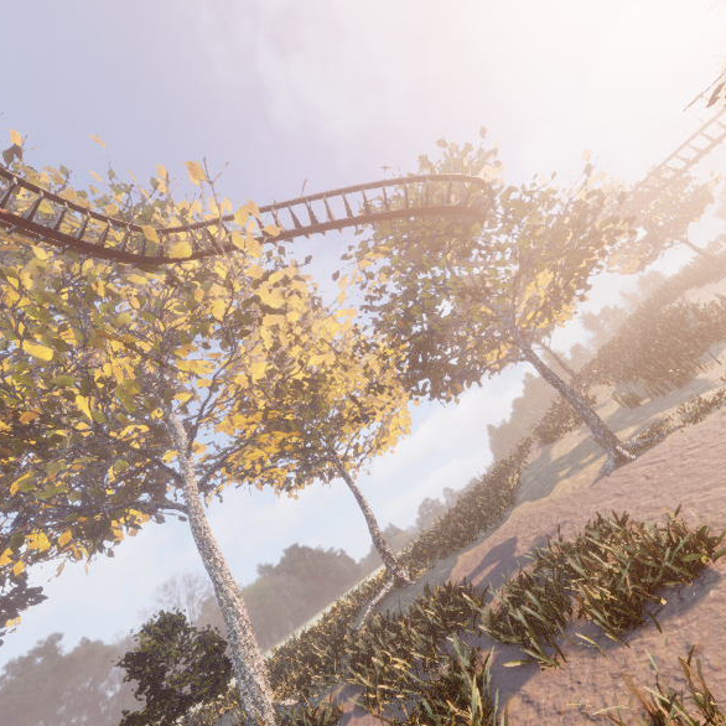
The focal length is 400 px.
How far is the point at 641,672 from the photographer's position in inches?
283

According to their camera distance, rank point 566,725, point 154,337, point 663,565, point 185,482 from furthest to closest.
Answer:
1. point 154,337
2. point 185,482
3. point 663,565
4. point 566,725

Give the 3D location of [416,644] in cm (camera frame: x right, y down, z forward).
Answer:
(189, 989, 1409)

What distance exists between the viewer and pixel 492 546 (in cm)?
1999

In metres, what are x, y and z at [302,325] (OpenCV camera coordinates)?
(-4.61, -2.95, 30.38)

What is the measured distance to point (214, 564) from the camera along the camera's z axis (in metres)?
20.3

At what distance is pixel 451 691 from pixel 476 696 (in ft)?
6.28

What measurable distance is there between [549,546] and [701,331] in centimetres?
1992

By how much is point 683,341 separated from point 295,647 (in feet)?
103

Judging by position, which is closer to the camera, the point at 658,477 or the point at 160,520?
the point at 658,477

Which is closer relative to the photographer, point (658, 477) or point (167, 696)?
point (658, 477)

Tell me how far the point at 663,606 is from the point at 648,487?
708cm

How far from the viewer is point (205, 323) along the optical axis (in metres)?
20.1

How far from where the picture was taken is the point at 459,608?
14581 mm

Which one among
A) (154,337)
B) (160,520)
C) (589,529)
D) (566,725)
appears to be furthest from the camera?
(160,520)

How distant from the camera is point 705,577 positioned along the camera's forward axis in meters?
8.13

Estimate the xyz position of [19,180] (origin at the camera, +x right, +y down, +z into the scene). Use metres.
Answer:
(-12.36, -6.59, 14.16)

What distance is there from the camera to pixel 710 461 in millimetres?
12609

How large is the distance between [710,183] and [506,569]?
36.7m

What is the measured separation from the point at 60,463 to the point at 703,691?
79.2 feet

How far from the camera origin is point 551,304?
73.3 ft

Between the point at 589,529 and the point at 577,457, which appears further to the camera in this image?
the point at 577,457

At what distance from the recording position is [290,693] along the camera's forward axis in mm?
18686
